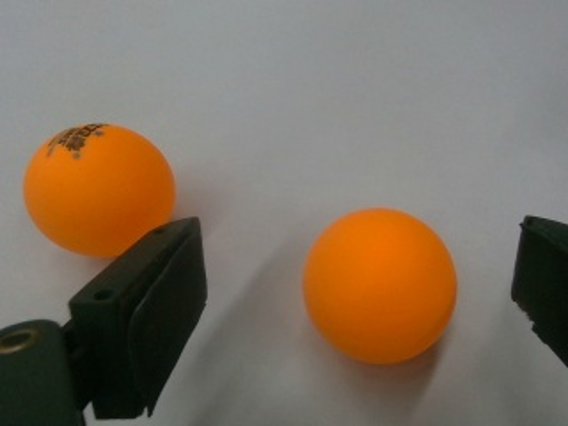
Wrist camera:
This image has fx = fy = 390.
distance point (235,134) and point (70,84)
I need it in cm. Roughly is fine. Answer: 9 centimetres
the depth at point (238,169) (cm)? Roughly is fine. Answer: 16 centimetres
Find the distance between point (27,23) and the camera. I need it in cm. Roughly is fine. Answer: 22 centimetres
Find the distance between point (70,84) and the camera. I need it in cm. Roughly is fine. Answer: 19 centimetres
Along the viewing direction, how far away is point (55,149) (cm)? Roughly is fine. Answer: 11 centimetres
